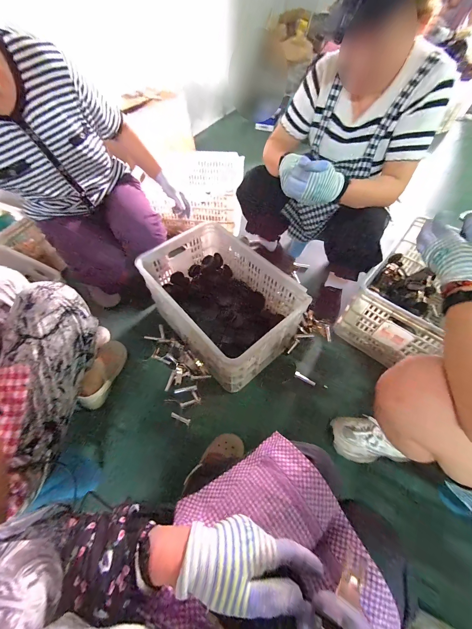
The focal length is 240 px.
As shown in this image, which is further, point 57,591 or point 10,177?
point 10,177

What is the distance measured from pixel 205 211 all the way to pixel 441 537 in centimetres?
149.2

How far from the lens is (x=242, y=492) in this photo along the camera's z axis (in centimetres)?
40.2

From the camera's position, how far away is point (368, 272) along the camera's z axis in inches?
33.50

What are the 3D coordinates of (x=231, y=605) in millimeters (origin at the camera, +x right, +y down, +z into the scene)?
(-5, 304, 252)

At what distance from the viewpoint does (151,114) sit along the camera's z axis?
1574mm

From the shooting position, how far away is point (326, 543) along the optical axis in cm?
37.1

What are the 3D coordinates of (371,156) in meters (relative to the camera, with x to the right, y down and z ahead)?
(0.423, -0.492, 0.753)

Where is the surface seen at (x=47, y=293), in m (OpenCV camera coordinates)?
(-0.406, -0.045, 0.520)

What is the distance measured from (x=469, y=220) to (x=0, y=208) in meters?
1.54

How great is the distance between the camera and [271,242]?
1143mm

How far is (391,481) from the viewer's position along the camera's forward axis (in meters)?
0.78

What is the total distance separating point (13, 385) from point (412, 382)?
2.531 feet

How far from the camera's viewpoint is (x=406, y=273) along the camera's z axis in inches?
47.27

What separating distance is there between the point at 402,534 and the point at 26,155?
1640mm

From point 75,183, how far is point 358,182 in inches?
37.73

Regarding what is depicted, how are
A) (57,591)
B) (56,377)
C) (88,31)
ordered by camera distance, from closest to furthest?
1. (57,591)
2. (56,377)
3. (88,31)

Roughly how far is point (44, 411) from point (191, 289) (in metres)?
0.72

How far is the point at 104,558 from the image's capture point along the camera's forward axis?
26.6 cm

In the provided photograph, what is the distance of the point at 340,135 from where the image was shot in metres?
0.80

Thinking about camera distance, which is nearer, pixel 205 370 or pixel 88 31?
pixel 205 370

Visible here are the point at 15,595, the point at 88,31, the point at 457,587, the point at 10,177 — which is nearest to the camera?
the point at 15,595

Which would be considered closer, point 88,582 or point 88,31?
point 88,582
